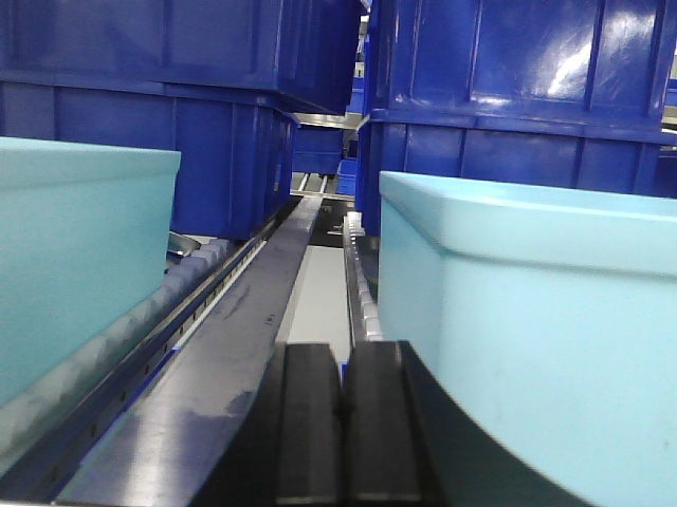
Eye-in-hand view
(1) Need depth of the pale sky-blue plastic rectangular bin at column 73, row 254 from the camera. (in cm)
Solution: About 28 centimetres
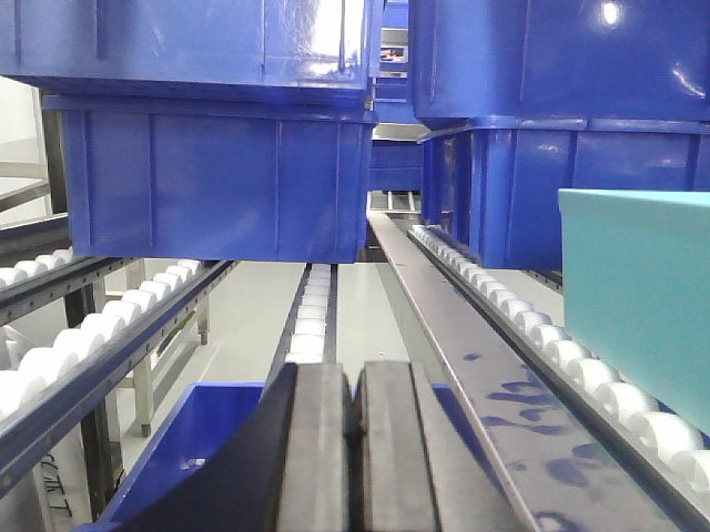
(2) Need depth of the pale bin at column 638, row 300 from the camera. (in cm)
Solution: About 31 centimetres
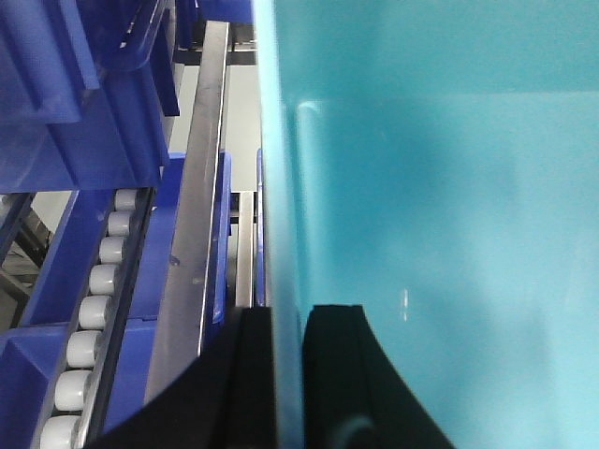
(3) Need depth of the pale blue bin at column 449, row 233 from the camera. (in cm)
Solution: About 20 centimetres
